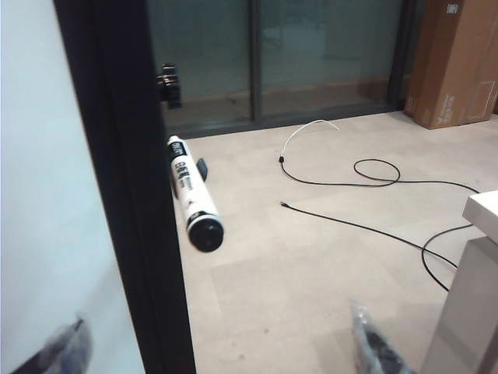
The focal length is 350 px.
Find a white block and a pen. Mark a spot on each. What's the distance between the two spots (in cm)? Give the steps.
White block: at (470, 296), depth ~ 35.7 cm
Pen: at (191, 195), depth ~ 16.5 cm
Gap in the image plane ~ 26.9 cm
Depth gap = 35.7 - 16.5 = 19.2 cm
Distance = sqrt(gap in the image plane**2 + depth gap**2) = sqrt(26.9**2 + 19.2**2) = 33.0 cm
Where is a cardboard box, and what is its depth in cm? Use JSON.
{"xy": [455, 62], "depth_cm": 213.6}
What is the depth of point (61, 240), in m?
0.196
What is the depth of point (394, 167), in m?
1.938
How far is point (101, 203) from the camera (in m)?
0.191
